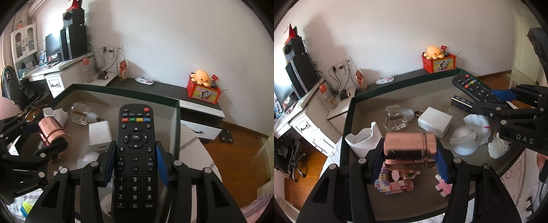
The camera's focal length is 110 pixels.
the canister at (51, 131) vs the bottle at (82, 115) farther ... The bottle.
the adapter at (100, 134) vs the dark low cabinet at (162, 89) farther ... The dark low cabinet.
the spot at (182, 167) vs the holder at (58, 114) farther ... The holder at (58, 114).
